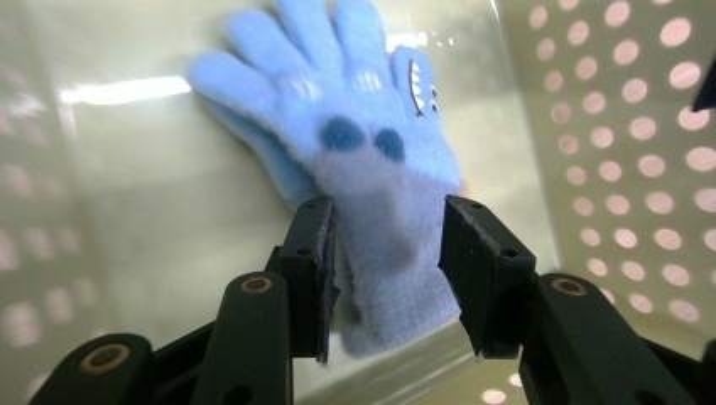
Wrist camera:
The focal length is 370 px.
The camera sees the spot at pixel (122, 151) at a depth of 0.127 m.
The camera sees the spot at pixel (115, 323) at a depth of 0.125 m.
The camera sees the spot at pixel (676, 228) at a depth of 0.141 m.
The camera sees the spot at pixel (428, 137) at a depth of 0.134 m.
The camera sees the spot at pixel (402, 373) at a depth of 0.162 m.
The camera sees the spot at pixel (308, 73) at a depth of 0.117 m.
